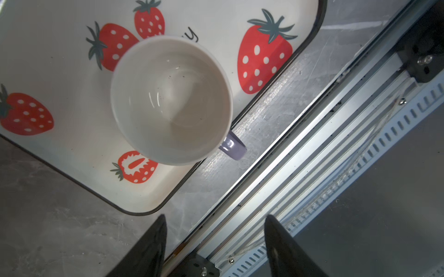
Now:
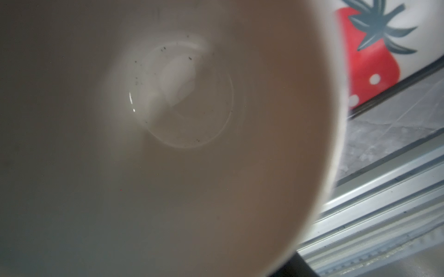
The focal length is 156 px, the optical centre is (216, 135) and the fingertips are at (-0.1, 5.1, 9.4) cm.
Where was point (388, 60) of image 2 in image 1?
[285, 44]
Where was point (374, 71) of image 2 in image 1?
[280, 51]
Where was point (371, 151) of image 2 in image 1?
[303, 97]
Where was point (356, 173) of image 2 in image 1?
[304, 115]
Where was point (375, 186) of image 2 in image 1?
[320, 119]
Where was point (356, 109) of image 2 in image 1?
[276, 74]
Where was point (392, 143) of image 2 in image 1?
[314, 89]
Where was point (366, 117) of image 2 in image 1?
[291, 77]
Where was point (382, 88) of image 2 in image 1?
[286, 59]
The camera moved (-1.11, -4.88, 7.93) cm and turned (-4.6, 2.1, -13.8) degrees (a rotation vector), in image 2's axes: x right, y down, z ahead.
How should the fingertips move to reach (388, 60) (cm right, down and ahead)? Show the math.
In image 1: (285, 44)
Lens distortion: small
Corrected for the turn = (285, 44) rotated by (4.6, -2.1, 13.8) degrees = (303, 48)
Parallax in x = 303 - 388 = -85 px
Pixels from centre = 303 - 216 = 87 px
Depth = (focal length * move right - pixels from centre * move ahead) / parallax = (156 * (-1.11) - 87 * 7.93) / (-85) = (-173.16 - 689.91) / (-85) = -863.07 / (-85) = 10.2 cm
Right of the camera ≈ 11.3 cm
Down from the camera ≈ -4.6 cm
From the fingertips = (right, down, depth) - fingertips = (11.3, -4.6, 10.2) - (-0.1, 5.1, 9.4) = (11.4, -9.7, 0.8) cm
Would closing now pinch that exact spot? no
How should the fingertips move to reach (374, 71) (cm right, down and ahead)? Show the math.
In image 1: (280, 51)
Lens distortion: small
Corrected for the turn = (280, 51) rotated by (4.6, -2.1, 13.8) degrees = (296, 54)
Parallax in x = 296 - 374 = -78 px
Pixels from centre = 296 - 216 = 80 px
Depth = (focal length * move right - pixels from centre * move ahead) / parallax = (156 * (-1.11) - 80 * 7.93) / (-78) = (-173.16 - 634.4) / (-78) = -807.56 / (-78) = 10.4 cm
Right of the camera ≈ 10.6 cm
Down from the camera ≈ -4.0 cm
From the fingertips = (right, down, depth) - fingertips = (10.6, -4.0, 10.4) - (-0.1, 5.1, 9.4) = (10.7, -9.1, 1.0) cm
Would closing now pinch that exact spot? no
